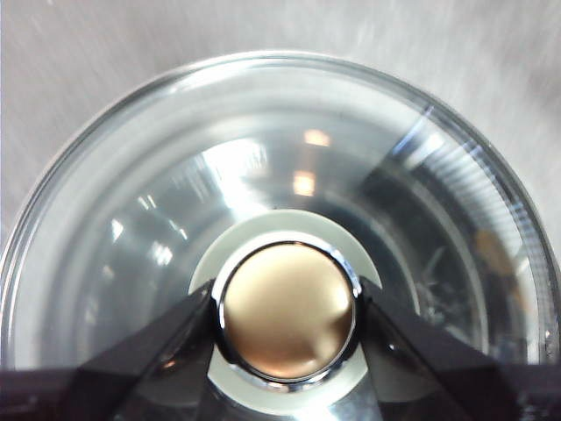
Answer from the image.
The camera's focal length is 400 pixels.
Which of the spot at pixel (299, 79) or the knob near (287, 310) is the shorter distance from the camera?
knob near (287, 310)
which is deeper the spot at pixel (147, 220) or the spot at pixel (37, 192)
spot at pixel (147, 220)
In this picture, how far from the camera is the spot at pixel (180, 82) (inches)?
6.6
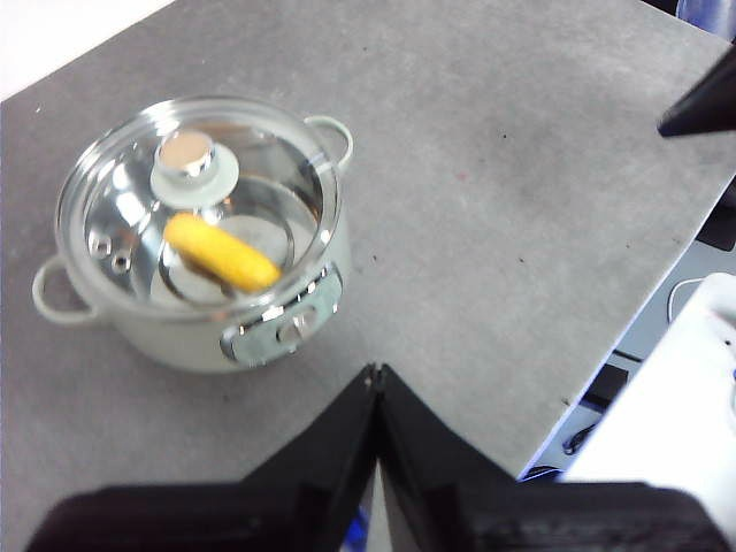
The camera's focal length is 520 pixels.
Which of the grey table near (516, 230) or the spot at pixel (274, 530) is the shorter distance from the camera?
spot at pixel (274, 530)
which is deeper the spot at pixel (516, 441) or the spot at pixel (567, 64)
spot at pixel (567, 64)
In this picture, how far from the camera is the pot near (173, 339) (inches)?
17.1
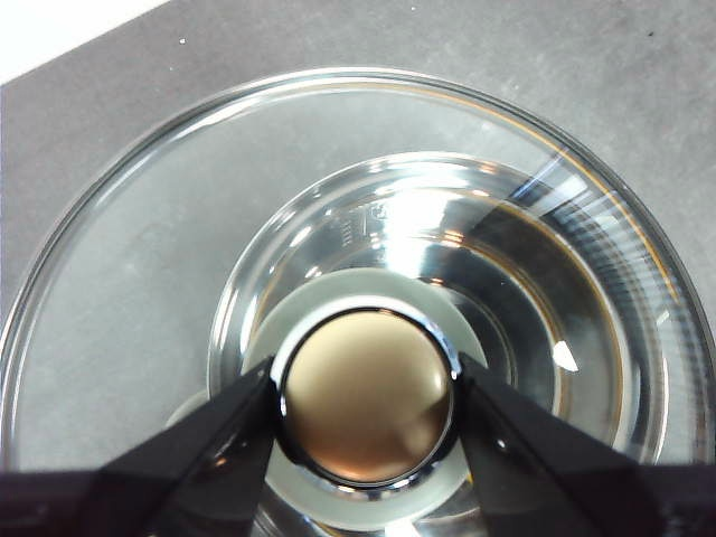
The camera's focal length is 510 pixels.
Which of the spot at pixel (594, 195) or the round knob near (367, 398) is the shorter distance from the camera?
round knob near (367, 398)
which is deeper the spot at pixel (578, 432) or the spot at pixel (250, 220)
spot at pixel (250, 220)
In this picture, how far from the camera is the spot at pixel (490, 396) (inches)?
4.0
